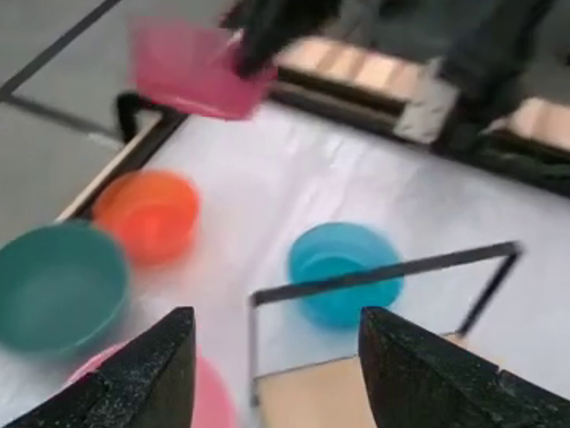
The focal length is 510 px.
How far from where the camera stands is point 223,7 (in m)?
2.94

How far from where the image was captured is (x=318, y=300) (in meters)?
0.56

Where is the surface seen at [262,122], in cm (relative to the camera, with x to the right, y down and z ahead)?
(-3.5, -13.6, 77.2)

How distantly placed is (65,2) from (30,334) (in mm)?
3002

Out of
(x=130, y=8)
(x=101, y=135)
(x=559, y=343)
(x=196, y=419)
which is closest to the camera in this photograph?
(x=196, y=419)

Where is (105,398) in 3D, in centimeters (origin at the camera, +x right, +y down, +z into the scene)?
(-2.3, 2.4, 6.3)

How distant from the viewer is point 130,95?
2.403ft

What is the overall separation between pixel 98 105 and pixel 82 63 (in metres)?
0.38

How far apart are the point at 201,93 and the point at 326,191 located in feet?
1.08

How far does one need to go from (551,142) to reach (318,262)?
391 millimetres

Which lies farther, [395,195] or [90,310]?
[395,195]

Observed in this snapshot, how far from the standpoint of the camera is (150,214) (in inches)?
24.75

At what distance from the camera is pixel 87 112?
2.30 meters

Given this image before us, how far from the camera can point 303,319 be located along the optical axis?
0.55 m

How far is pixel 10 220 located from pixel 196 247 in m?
1.59

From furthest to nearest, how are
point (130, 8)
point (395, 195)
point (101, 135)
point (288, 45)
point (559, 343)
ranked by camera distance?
point (130, 8), point (101, 135), point (395, 195), point (559, 343), point (288, 45)

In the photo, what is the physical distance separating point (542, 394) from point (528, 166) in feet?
2.27

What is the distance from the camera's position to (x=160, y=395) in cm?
7.0

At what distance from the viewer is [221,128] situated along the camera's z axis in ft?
2.48

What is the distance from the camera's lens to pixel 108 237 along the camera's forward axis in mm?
528

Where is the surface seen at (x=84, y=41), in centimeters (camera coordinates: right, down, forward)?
(-108.1, -92.5, 269.2)

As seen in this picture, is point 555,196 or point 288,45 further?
point 555,196

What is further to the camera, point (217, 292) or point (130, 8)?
point (130, 8)
